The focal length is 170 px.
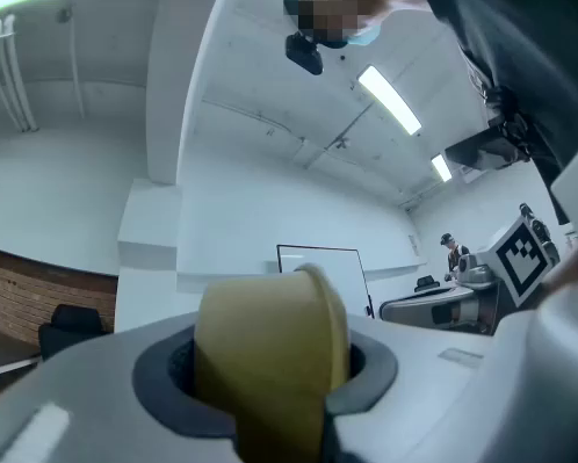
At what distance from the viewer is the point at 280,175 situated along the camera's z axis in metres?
2.209

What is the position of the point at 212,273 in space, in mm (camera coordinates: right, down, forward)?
(-579, 333, 1258)

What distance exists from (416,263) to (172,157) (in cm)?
467.6

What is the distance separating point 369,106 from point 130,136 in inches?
112.75

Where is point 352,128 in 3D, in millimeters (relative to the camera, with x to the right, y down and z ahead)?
(914, -1403, 2169)

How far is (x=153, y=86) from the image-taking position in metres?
0.515

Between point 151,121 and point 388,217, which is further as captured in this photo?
point 388,217

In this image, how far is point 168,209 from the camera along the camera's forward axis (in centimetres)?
107.3

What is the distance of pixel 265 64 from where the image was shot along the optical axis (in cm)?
132.8

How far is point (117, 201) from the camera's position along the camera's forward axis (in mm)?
1016

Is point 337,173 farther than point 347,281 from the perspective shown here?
Yes

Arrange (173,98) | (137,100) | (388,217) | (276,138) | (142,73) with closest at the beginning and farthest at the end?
(173,98)
(142,73)
(137,100)
(276,138)
(388,217)

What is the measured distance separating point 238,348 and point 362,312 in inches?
81.21

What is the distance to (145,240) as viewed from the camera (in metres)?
0.905

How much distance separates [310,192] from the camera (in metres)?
2.414

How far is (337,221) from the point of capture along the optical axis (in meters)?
2.482

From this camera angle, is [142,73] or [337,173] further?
[337,173]

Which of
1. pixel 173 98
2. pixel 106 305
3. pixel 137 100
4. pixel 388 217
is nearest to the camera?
pixel 173 98

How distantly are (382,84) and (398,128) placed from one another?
4.005 ft

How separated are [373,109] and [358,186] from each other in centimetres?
159.1

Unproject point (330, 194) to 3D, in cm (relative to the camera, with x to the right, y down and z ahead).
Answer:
(64.7, -57.0, 268.5)

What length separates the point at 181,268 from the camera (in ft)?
3.712

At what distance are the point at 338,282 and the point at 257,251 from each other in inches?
34.72
